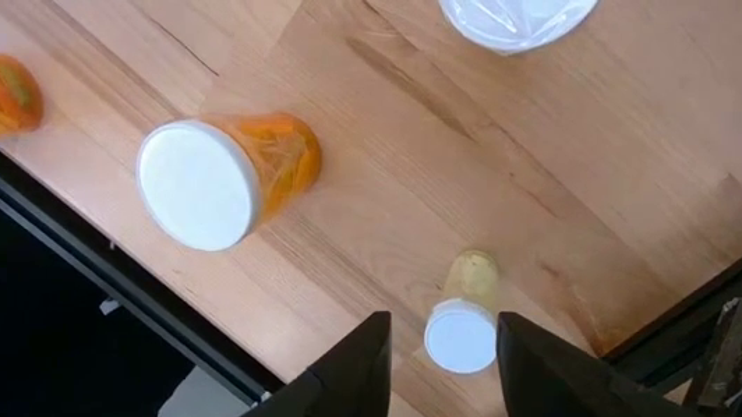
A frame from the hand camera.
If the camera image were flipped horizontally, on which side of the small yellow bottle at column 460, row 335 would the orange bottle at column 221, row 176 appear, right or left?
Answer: right
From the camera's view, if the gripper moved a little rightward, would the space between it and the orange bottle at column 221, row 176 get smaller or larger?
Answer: larger
